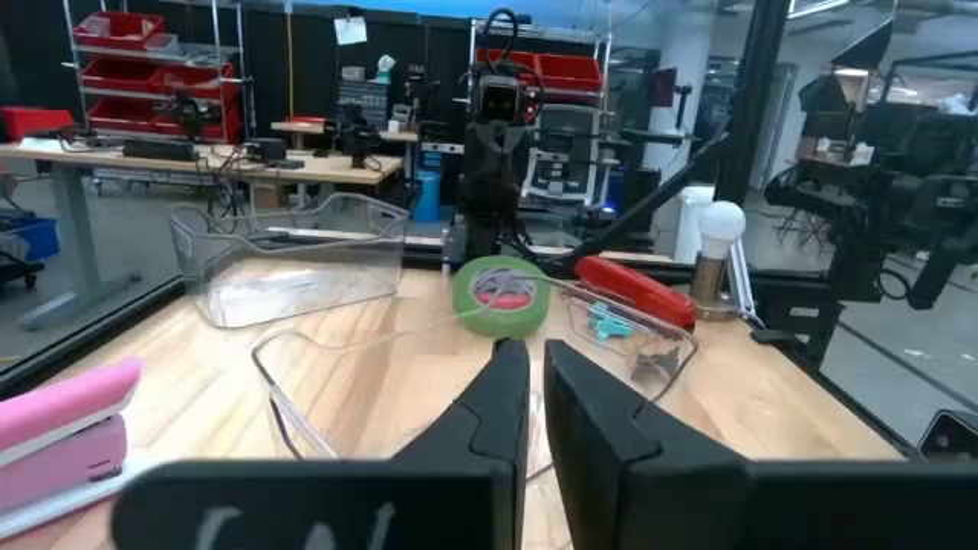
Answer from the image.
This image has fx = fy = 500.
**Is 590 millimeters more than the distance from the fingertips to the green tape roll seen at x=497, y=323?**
yes

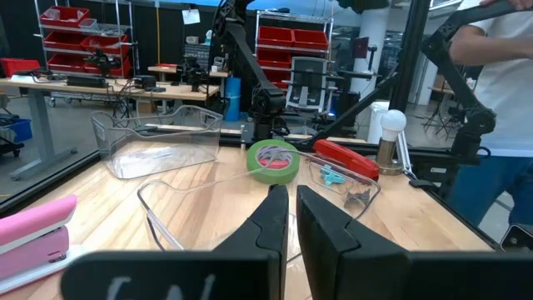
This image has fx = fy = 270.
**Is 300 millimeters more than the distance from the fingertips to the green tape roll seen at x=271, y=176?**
no

